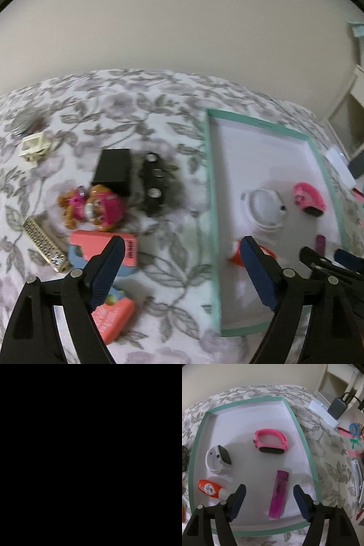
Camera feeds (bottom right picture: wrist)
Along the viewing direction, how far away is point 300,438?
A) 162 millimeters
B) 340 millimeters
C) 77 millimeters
A) 162 millimeters
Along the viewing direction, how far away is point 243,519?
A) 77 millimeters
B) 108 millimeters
B) 108 millimeters
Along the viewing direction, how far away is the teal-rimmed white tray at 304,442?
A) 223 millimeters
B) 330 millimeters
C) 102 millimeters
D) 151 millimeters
D) 151 millimeters
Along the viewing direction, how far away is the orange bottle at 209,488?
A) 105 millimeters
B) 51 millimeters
A) 105 millimeters
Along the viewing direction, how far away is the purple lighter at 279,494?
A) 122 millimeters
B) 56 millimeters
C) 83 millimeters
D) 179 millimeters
A) 122 millimeters
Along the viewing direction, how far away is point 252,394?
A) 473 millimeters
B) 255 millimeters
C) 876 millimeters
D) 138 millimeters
B) 255 millimeters
